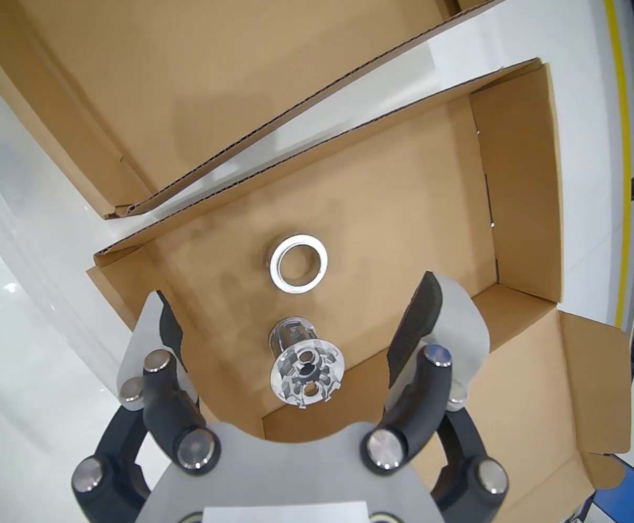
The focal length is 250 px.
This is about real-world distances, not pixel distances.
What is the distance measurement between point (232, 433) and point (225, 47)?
21.5 centimetres

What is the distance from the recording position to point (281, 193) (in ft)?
0.640

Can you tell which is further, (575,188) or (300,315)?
(575,188)

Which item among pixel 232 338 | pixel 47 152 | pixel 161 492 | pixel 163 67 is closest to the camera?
pixel 161 492

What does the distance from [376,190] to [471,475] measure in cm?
19.1

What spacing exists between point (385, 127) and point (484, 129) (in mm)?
102

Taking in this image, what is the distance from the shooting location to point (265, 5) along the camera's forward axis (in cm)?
16.0

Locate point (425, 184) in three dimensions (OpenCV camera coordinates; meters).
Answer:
(0.094, -0.067, 0.228)

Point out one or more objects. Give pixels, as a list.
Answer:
- metal ring (298, 268)

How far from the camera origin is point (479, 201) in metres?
0.247

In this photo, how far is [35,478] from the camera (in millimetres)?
202

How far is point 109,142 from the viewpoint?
0.151 meters

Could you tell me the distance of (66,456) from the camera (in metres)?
0.204

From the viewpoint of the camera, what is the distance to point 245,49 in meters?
0.164

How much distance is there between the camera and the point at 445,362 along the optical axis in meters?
0.075

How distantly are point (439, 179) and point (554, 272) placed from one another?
128 mm

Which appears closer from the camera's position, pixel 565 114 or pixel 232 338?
pixel 232 338

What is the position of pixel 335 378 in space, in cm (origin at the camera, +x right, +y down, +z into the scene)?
(1.3, 8.9, 19.2)
